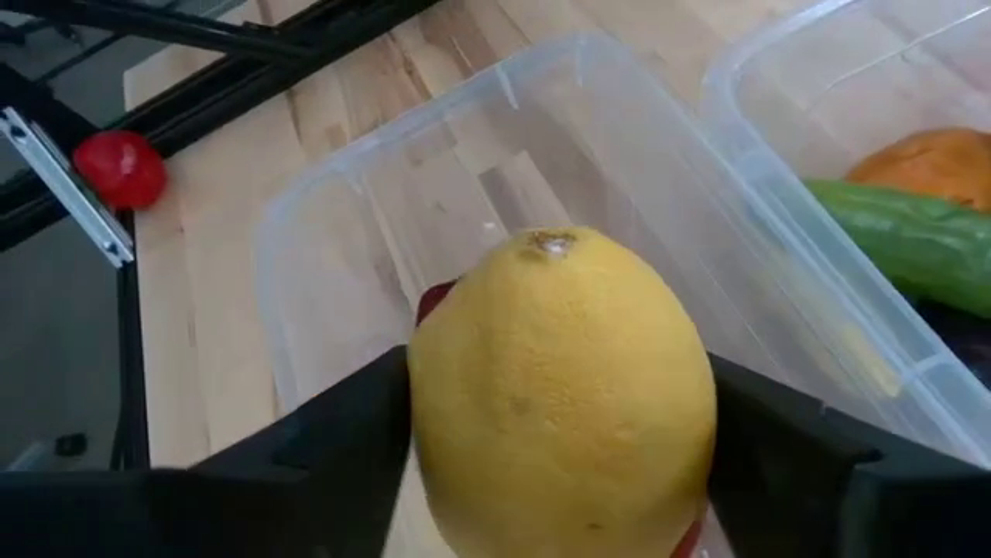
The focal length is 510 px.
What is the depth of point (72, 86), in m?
2.239
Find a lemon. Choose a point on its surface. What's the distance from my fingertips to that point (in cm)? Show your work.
Where the fingertips would meet: at (555, 367), depth ≈ 10.9 cm
Lemon: at (558, 419), depth ≈ 7.5 cm
Forward = object depth - fingertip depth = 7.5 - 10.9 = -3.4 cm
Right of the fingertips ≈ -0.3 cm
Down from the fingertips ≈ 0.2 cm
Straight-line distance = sqrt(forward^2 + right^2 + down^2) = sqrt((-3.4)^2 + (-0.3)^2 + 0.2^2) = 3.4 cm
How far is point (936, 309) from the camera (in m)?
0.242
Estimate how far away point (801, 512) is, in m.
0.067
